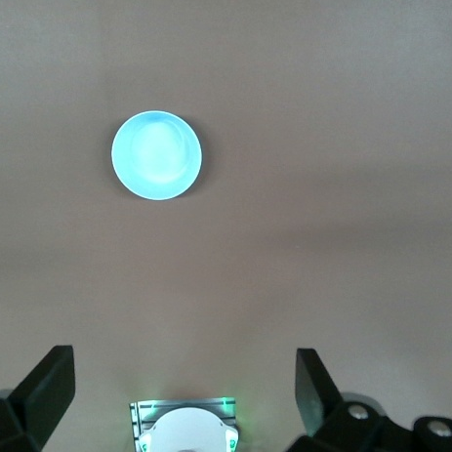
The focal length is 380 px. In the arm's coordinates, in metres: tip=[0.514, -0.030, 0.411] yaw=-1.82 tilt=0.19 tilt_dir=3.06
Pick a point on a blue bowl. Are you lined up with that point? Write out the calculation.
Blue bowl: at (155, 151)
Going straight down, the gripper lands at: (193, 179)
Error right in the image ~ -0.054 m
Error up in the image ~ 0.034 m
Image right, in the arm's axes = (cos(yaw), sin(yaw)) = (cos(-1.82), sin(-1.82)) = (-0.247, -0.969)
Image up, in the arm's axes = (-sin(yaw), cos(yaw)) = (0.969, -0.247)
Move = error right * image right + error up * image up = -0.054 * (-0.247, -0.969) + 0.034 * (0.969, -0.247) = (0.046, 0.044) m
Goal = tip + move = (0.514, -0.030) + (0.046, 0.044) = (0.560, 0.014) m
Distance to move = sqrt(0.046**2 + 0.044**2) = 0.064 m
Lined up (within 0.02 m)? 0.064 >= 0.02, so no
